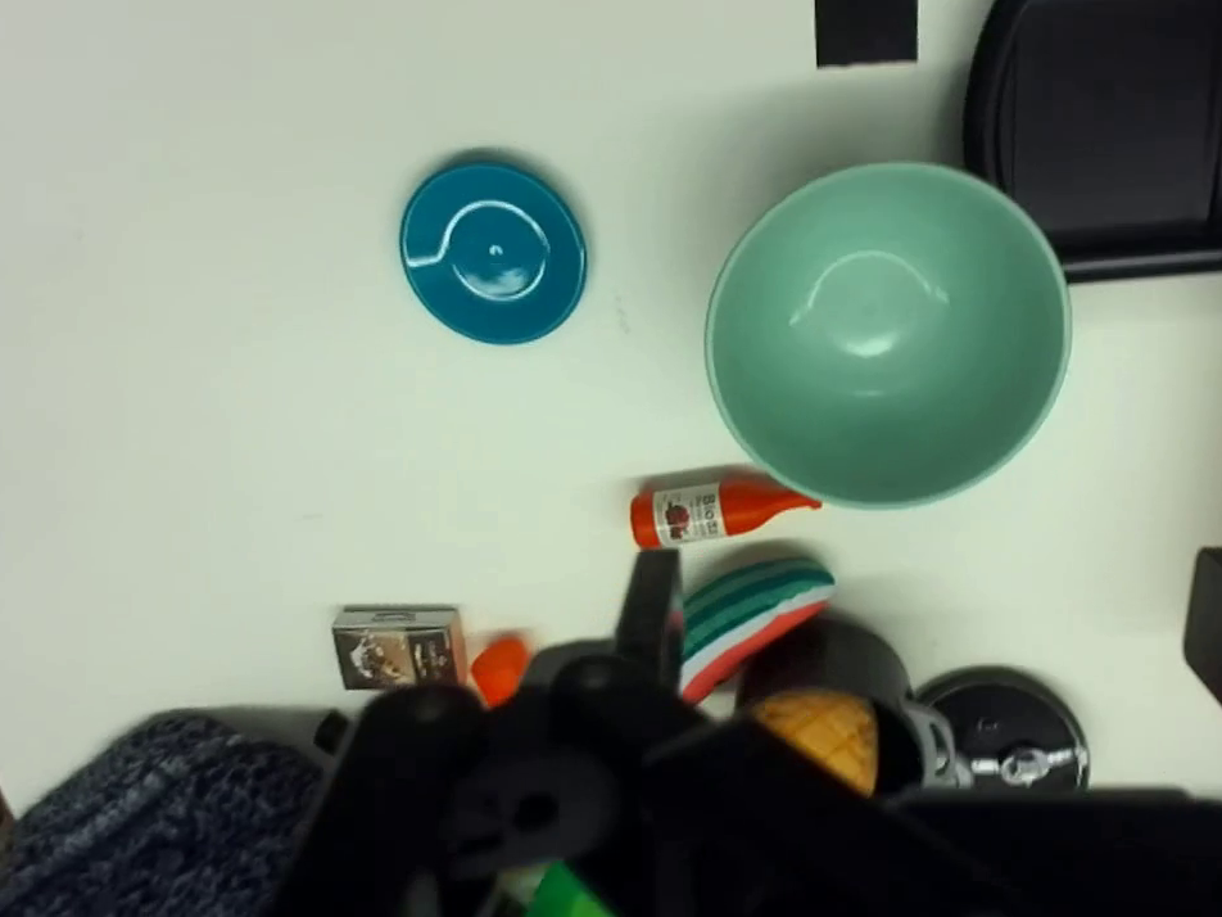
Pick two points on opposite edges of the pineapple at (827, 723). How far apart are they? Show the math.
Physical size ≈ 7.0 cm
Edge pixels: (779, 693), (880, 757)
Size in pixels = √((880 − 779)² + (757 − 693)²) = 120 px
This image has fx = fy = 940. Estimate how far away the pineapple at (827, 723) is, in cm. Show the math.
Distance = focal length × physical size ÷ size in pixels = 940 × 7.0 ÷ 120 = 54.8 cm
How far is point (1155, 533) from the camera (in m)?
0.562
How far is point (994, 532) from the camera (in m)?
0.565
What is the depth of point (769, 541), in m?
0.572
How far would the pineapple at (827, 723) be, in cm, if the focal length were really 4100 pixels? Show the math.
Distance = focal length × physical size ÷ size in pixels = 4100 × 7.0 ÷ 120 = 239.2 cm
